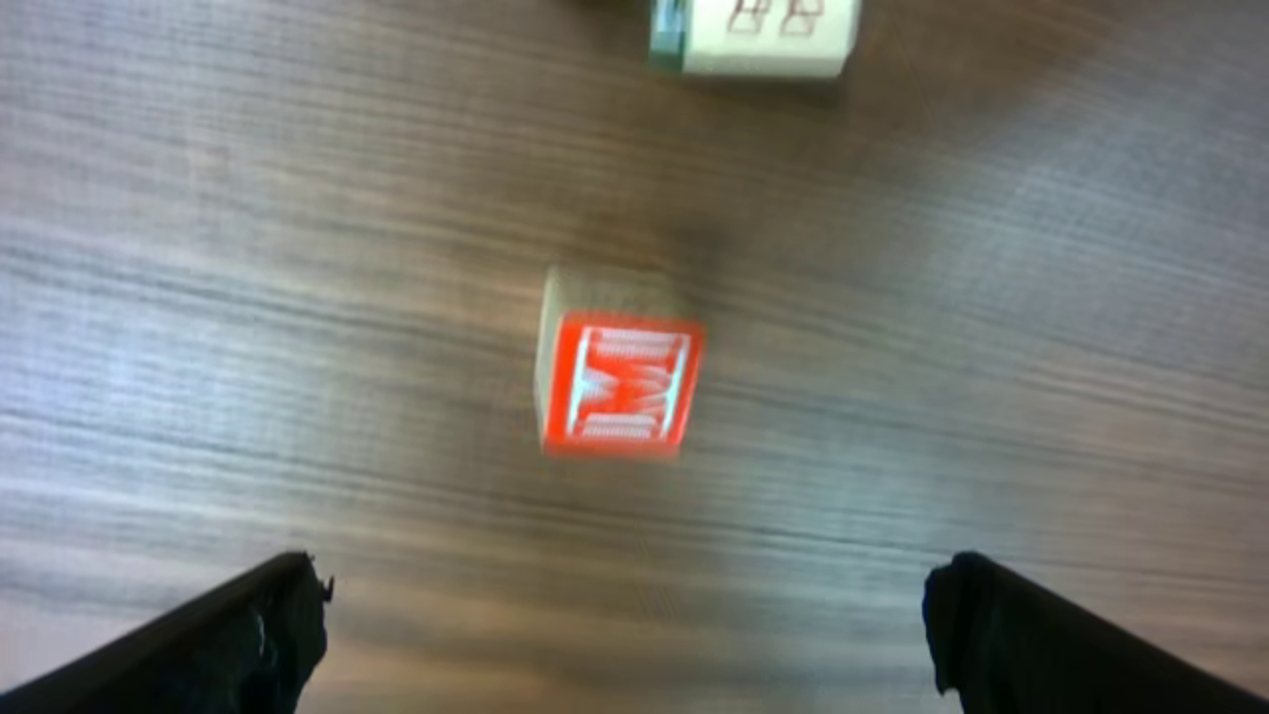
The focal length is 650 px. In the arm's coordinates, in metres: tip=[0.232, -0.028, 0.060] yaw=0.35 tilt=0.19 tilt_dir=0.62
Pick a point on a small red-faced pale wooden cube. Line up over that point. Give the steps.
Small red-faced pale wooden cube: at (619, 340)
Where the gripper would land: (593, 441)
Error right in the picture ≈ 0.005 m
Error up in the picture ≈ 0.023 m
Picture right, in the arm's axes = (cos(yaw), sin(yaw)) = (cos(0.35), sin(0.35)) = (0.939, 0.343)
Picture up, in the arm's axes = (-sin(yaw), cos(yaw)) = (-0.343, 0.939)
Move = error right * picture right + error up * picture up = 0.005 * (0.939, 0.343) + 0.023 * (-0.343, 0.939) = (-0.003, 0.023) m
Target = tip + move = (0.232, -0.028) + (-0.003, 0.023) = (0.229, -0.005) m
Distance to move = sqrt((-0.003)^2 + 0.023^2) = 0.023 m
Lined up to begin with (within 0.02 m)? 0.023 >= 0.02, so no
